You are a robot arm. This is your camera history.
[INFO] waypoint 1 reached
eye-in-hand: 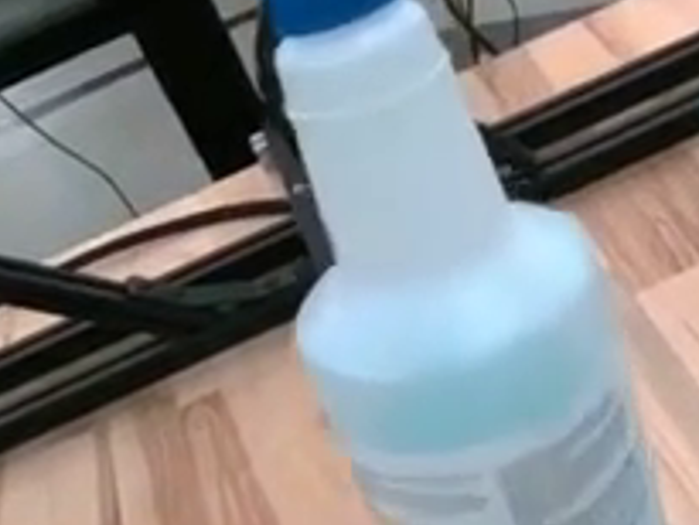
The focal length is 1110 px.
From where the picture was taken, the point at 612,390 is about 281 mm away.
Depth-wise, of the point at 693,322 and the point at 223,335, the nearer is the point at 693,322.
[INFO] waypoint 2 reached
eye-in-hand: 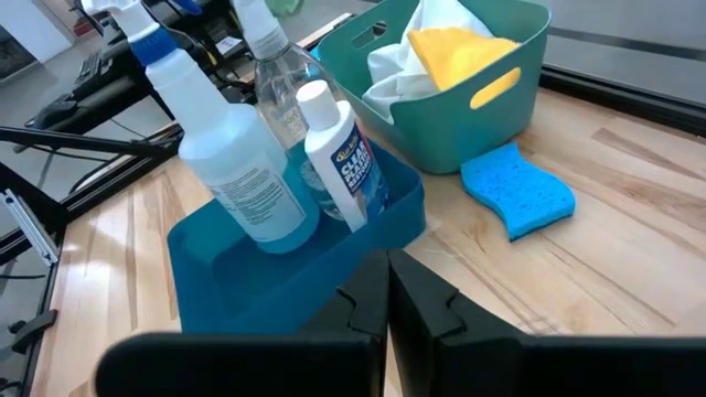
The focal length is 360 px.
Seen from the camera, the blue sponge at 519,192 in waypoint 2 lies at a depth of 346 mm.
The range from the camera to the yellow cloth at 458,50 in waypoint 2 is 404 mm.
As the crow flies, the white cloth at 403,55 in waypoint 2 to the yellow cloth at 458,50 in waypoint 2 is 77 mm.
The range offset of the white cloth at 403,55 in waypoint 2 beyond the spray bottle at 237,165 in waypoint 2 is 124 mm.
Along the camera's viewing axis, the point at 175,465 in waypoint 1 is 630 mm out.
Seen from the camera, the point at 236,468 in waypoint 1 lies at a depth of 610 mm.
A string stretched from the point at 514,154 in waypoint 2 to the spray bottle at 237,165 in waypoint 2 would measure 281 mm.
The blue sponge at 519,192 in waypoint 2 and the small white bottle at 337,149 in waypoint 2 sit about 187 mm from each other.
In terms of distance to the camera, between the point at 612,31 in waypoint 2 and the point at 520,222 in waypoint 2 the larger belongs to the point at 612,31 in waypoint 2.
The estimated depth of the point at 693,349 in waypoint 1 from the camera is 558 mm.
